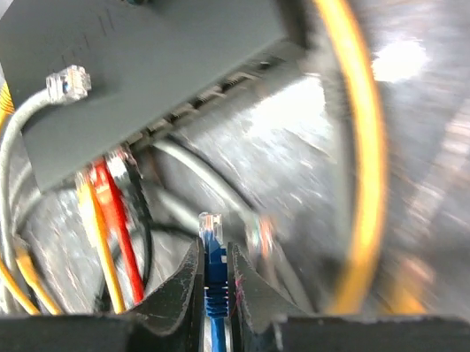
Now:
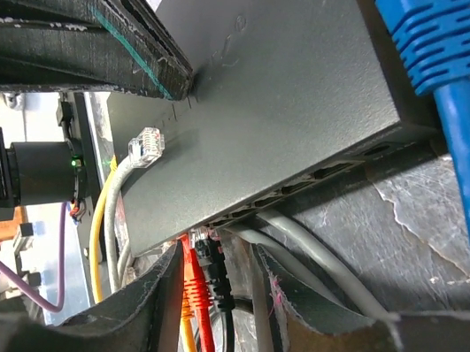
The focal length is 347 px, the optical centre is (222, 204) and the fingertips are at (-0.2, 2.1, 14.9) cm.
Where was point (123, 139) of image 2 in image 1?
[20, 73]
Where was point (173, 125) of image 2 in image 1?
[85, 53]
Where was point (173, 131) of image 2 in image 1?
[88, 61]
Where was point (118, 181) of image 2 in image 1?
[24, 116]
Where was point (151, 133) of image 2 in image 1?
[77, 71]
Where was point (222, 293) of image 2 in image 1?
[142, 205]
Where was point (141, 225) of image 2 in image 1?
[50, 159]
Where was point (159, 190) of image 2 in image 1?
[73, 120]
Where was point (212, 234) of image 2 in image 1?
[128, 157]
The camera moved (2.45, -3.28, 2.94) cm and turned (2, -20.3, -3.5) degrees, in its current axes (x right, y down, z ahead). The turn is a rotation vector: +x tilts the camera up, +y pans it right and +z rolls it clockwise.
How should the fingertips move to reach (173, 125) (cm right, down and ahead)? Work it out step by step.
In image 1: (85, 53)
Lens distortion: small
With the camera's turn undone = (85, 53) rotated by (-2, 20.3, 3.5) degrees = (224, 73)
Parallax in y = 73 - 125 = -52 px
Pixels from centre = 73 - 204 = -131 px
Depth = (focal length * move down - pixels from centre * move ahead) / parallax = (347 * (-3.28) - (-131) * 2.94) / (-52) = (-1138.16 - (-385.14)) / (-52) = -753.02 / (-52) = 14.5 cm
Right of the camera = (x - centre x) * depth / focal length = (173 - 222) * 14.5 / 347 = -2.0 cm
Down from the camera = (y - centre y) * depth / focal length = (125 - 204) * 14.5 / 347 = -3.3 cm
Offset = (right, down, depth) - fingertips = (-2.0, -3.3, 14.5) - (-0.2, 2.1, 14.9) = (-1.8, -5.4, -0.4) cm
Between the fingers? no
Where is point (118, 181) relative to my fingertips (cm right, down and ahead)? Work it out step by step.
In image 1: (24, 116)
Lens distortion: small
With the camera's turn undone = (24, 116) rotated by (-2, 20.3, 3.5) degrees = (170, 131)
Parallax in x = 170 - 118 = 52 px
Pixels from centre = 170 - 222 = -52 px
Depth = (focal length * move right - pixels from centre * move ahead) / parallax = (347 * 2.45 - (-52) * 2.94) / 52 = (850.15 - (-152.88)) / 52 = 1003.03 / 52 = 19.3 cm
Right of the camera = (x - centre x) * depth / focal length = (118 - 222) * 19.3 / 347 = -5.8 cm
Down from the camera = (y - centre y) * depth / focal length = (181 - 204) * 19.3 / 347 = -1.3 cm
Offset = (right, down, depth) - fingertips = (-5.8, -1.3, 19.3) - (-0.2, 2.1, 14.9) = (-5.6, -3.4, 4.4) cm
Between the fingers? no
